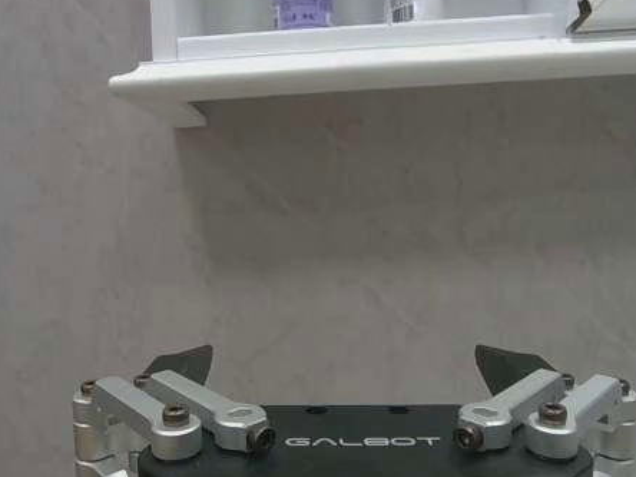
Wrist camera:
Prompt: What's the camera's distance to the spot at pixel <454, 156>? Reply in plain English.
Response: Relative to the camera, the spot at pixel <454, 156> sits at a depth of 0.47 meters.

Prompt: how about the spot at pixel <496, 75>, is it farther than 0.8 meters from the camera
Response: no

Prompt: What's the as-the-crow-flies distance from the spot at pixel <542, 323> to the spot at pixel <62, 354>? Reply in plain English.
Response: The actual distance between the spot at pixel <542, 323> and the spot at pixel <62, 354> is close to 0.41 meters.

